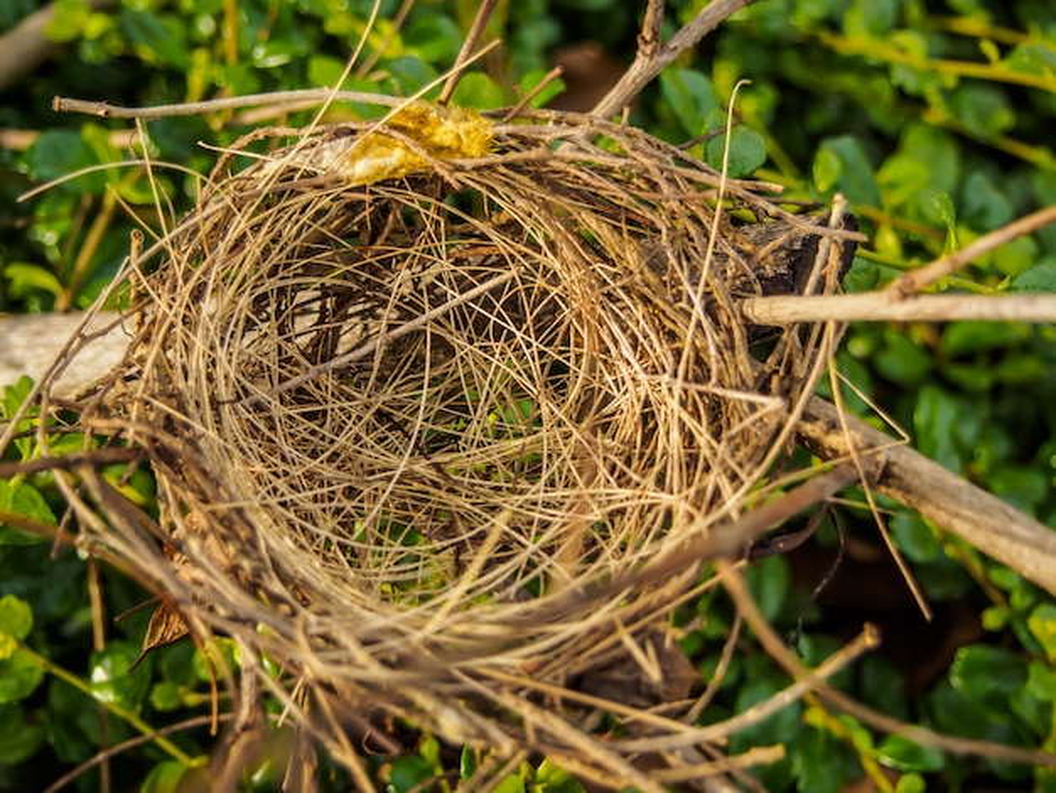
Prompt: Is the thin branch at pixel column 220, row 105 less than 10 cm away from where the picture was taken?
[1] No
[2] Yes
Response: 1

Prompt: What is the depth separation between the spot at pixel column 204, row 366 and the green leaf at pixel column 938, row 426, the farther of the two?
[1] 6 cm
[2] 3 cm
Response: 1

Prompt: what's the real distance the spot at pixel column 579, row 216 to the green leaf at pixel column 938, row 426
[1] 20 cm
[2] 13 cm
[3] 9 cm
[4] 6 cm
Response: 3

